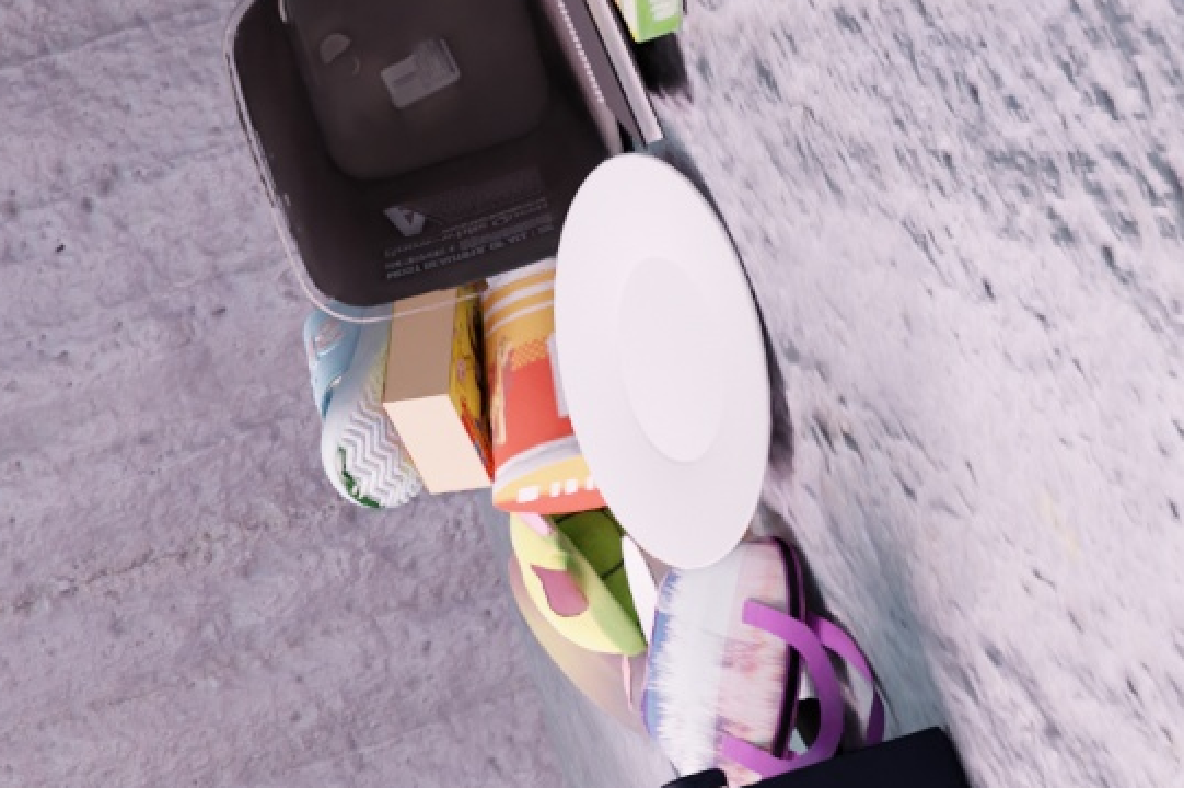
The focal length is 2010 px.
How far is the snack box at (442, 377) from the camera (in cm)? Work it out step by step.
Endpoints: (426, 293), (440, 493)
Real span ≈ 11.9 cm
Span in pixels = √((440 − 426)² + (493 − 293)²) = 200 px
Distance = focal length × real span ÷ span in pixels = 2010 × 11.9 ÷ 200 = 119.6 cm
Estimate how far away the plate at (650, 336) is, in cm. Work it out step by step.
Endpoints: (613, 155), (705, 566)
Real span ≈ 21.0 cm
Span in pixels = √((705 − 613)² + (566 − 155)²) = 421 px
Distance = focal length × real span ÷ span in pixels = 2010 × 21.0 ÷ 421 = 100.3 cm
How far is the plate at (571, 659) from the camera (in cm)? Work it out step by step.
Endpoints: (511, 568), (643, 733)
Real span ≈ 15.4 cm
Span in pixels = √((643 − 511)² + (733 − 568)²) = 211 px
Distance = focal length × real span ÷ span in pixels = 2010 × 15.4 ÷ 211 = 146.7 cm
